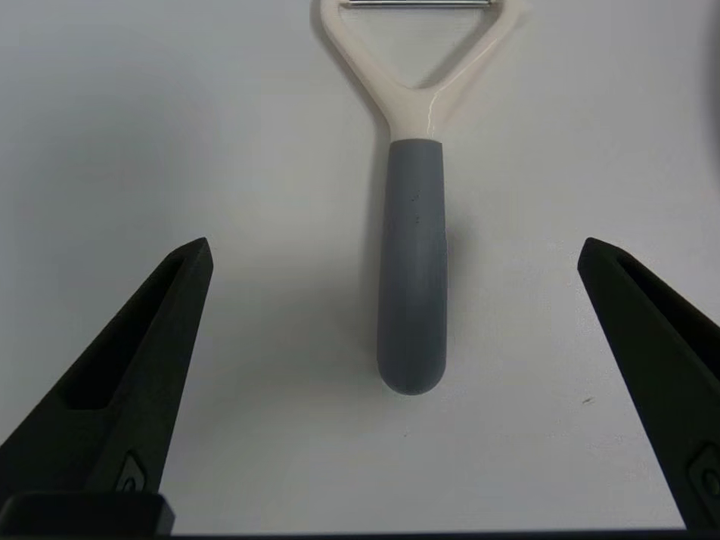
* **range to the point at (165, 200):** 0.18 m.
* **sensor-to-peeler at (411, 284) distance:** 0.16 m.
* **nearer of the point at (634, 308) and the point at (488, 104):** The point at (634, 308).
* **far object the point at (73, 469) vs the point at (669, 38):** The point at (669, 38).
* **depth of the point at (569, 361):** 0.18 m.
